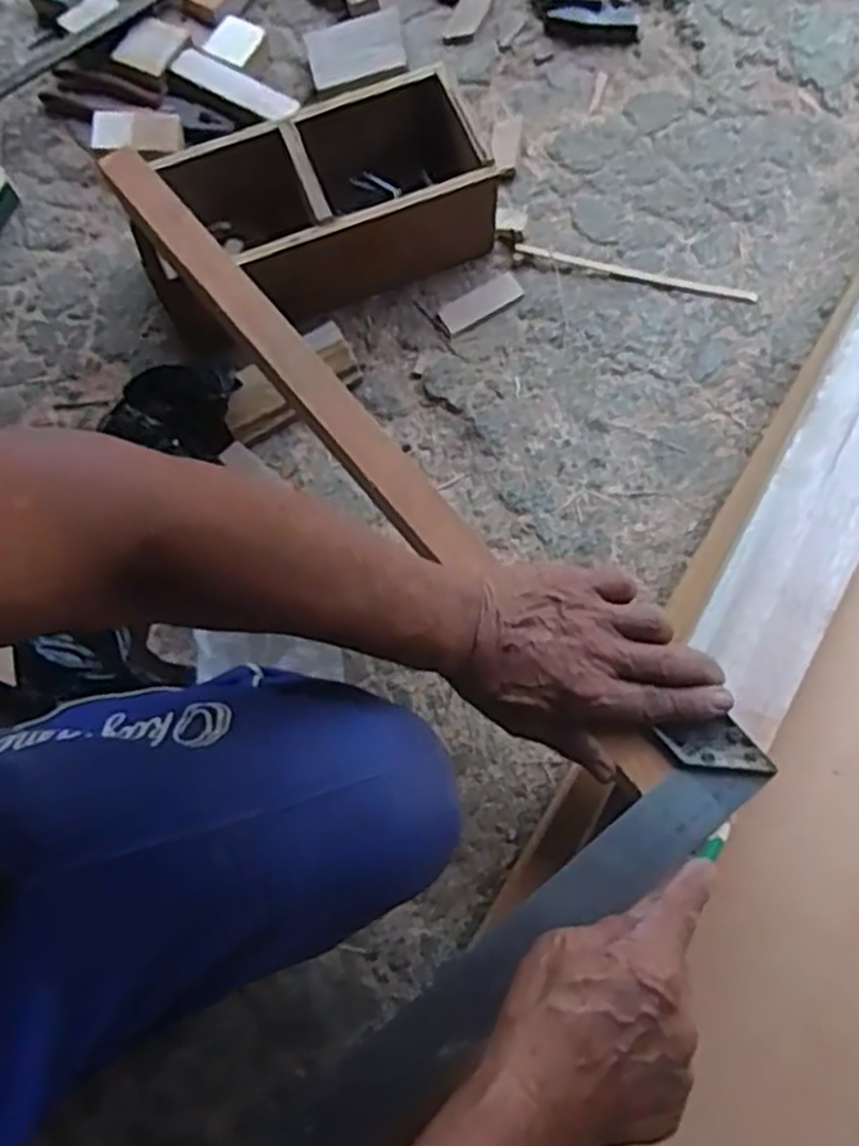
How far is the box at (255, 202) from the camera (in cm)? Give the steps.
Edges: (146, 272), (485, 152)
Real span ≈ 31.6 cm
Span in pixels = √((485 - 146)² + (272 - 152)²) = 360 px
Focal length ≈ 850 px
Distance from the camera = focal length × real span / span in pixels = 850 × 31.6 / 360 = 74.6 cm
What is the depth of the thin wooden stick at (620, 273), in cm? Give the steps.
Edges: (513, 250), (757, 301)
Real span ≈ 22.5 cm
Span in pixels = √((757 - 513)² + (301 - 250)²) = 249 px
Distance from the camera = focal length × real span / span in pixels = 850 × 22.5 / 249 = 76.8 cm
